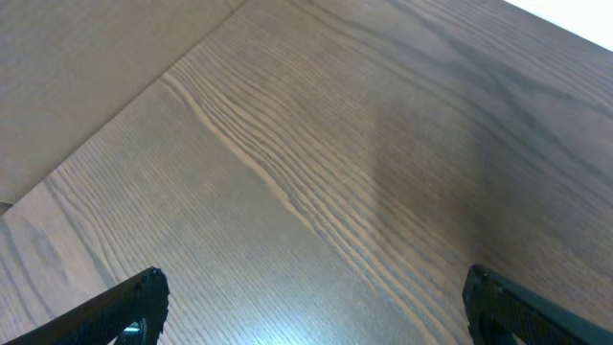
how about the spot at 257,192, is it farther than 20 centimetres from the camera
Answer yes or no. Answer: yes
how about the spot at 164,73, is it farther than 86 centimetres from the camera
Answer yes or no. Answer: no
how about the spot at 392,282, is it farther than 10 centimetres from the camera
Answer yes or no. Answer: yes
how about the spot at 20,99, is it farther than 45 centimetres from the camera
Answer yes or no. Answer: no
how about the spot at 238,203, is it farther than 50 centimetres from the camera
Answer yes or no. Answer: no
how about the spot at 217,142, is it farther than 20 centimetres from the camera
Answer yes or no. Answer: yes
